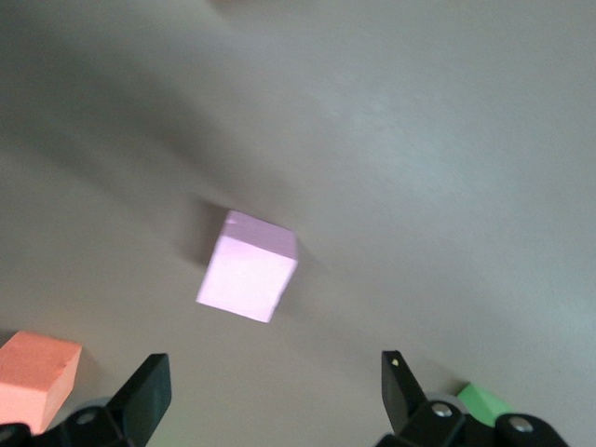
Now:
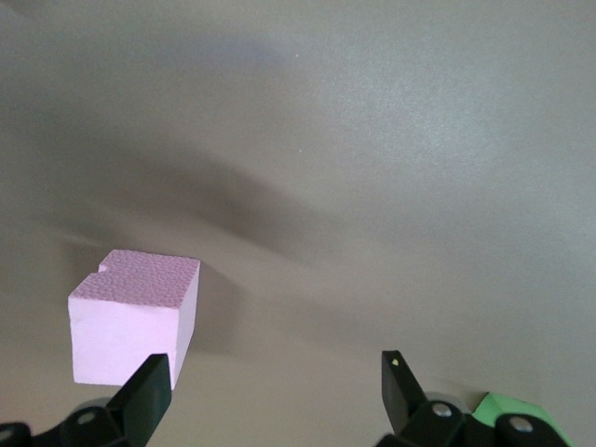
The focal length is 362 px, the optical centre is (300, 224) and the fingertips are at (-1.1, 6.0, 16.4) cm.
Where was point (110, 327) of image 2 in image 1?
[241, 264]
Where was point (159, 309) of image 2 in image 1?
[280, 257]
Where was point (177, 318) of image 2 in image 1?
[290, 266]
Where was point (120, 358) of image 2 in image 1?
[238, 290]
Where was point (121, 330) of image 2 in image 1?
[248, 267]
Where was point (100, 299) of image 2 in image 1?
[241, 241]
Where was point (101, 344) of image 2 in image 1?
[230, 275]
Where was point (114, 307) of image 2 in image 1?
[250, 249]
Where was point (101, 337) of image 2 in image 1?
[232, 270]
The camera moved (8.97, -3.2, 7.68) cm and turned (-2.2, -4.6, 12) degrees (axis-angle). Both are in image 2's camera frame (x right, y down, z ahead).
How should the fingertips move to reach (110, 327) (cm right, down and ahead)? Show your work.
Match in image 1: (241, 264)
Lens distortion: small
With the camera's turn undone = (241, 264) rotated by (2.2, 4.6, -12) degrees = (278, 258)
Disparity in x = 278 - 110 = 168 px
Pixels from centre = 278 - 300 = -22 px
Depth = (focal length * move right - pixels from centre * move ahead) / disparity = (362 * 8.97 - (-22) * 7.68) / 168 = (3247.14 - (-168.96)) / 168 = 3416.1 / 168 = 20.3 cm
Right of the camera = (x - centre x) * depth / focal length = (110 - 300) * 20.3 / 362 = -10.7 cm
Down from the camera = (y - centre y) * depth / focal length = (327 - 224) * 20.3 / 362 = 5.8 cm
Offset = (right, down, depth) - fingertips = (-10.7, 5.8, 20.3) - (-1.1, 6.0, 16.4) = (-9.6, -0.2, 3.9) cm
Between the fingers? no
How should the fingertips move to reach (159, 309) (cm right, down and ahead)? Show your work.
Match in image 1: (280, 257)
Lens distortion: small
With the camera's turn undone = (280, 257) rotated by (2.2, 4.6, -12) degrees = (315, 244)
Disparity in x = 315 - 159 = 156 px
Pixels from centre = 315 - 300 = 15 px
Depth = (focal length * move right - pixels from centre * move ahead) / disparity = (362 * 8.97 - 15 * 7.68) / 156 = (3247.14 - 115.2) / 156 = 3131.94 / 156 = 20.1 cm
Right of the camera = (x - centre x) * depth / focal length = (159 - 300) * 20.1 / 362 = -7.8 cm
Down from the camera = (y - centre y) * depth / focal length = (309 - 224) * 20.1 / 362 = 4.7 cm
Offset = (right, down, depth) - fingertips = (-7.8, 4.7, 20.1) - (-1.1, 6.0, 16.4) = (-6.7, -1.3, 3.7) cm
Between the fingers? no
